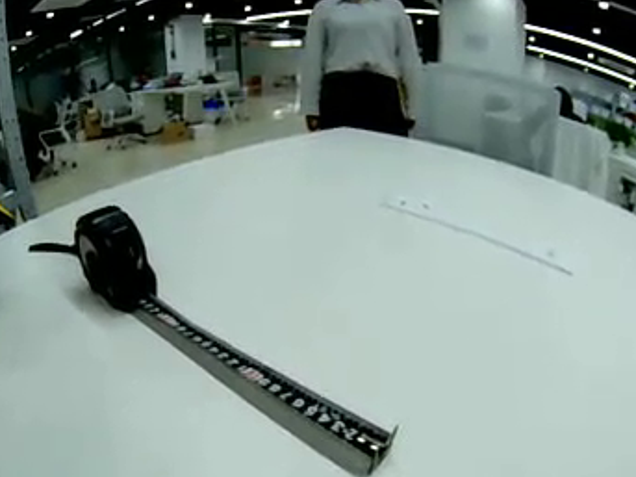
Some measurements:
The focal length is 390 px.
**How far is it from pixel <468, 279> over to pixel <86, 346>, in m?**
0.359 metres

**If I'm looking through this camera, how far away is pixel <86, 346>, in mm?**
264 millimetres

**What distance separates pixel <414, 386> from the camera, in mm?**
249 millimetres

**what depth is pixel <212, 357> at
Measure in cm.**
25.7 centimetres

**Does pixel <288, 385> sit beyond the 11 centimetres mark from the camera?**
yep

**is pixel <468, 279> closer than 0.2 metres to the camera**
nope

